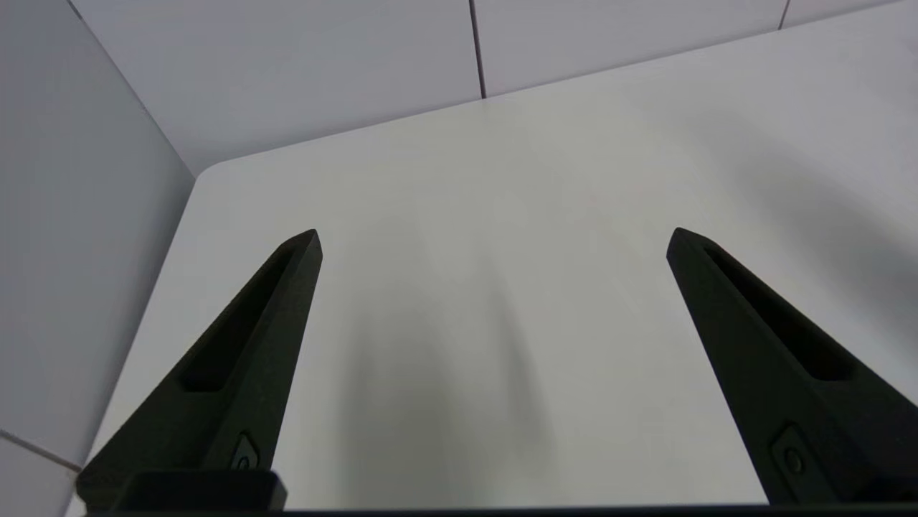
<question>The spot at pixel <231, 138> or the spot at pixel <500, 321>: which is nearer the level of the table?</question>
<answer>The spot at pixel <500, 321>.</answer>
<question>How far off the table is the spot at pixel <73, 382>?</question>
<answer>3.3 cm.</answer>
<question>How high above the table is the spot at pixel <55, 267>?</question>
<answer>8.6 cm.</answer>
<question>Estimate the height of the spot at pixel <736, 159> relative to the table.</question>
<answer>0.0 cm.</answer>
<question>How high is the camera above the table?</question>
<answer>28.5 cm.</answer>
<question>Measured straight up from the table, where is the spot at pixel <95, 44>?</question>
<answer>16.2 cm.</answer>
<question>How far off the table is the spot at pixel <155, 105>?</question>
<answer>8.6 cm.</answer>
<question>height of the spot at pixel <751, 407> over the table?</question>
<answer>19.5 cm.</answer>
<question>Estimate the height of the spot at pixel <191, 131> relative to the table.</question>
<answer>4.6 cm.</answer>
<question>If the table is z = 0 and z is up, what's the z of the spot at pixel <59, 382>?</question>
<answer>4.4 cm.</answer>
